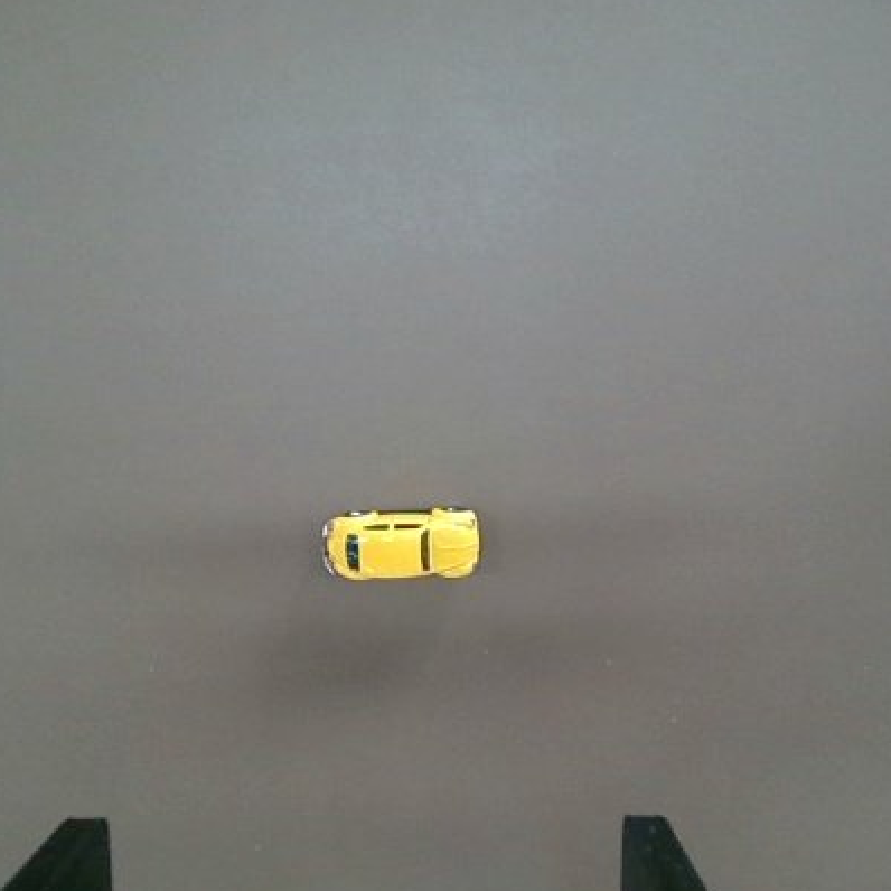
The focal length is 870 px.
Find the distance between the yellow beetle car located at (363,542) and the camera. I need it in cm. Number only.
59.1
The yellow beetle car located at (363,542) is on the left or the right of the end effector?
left
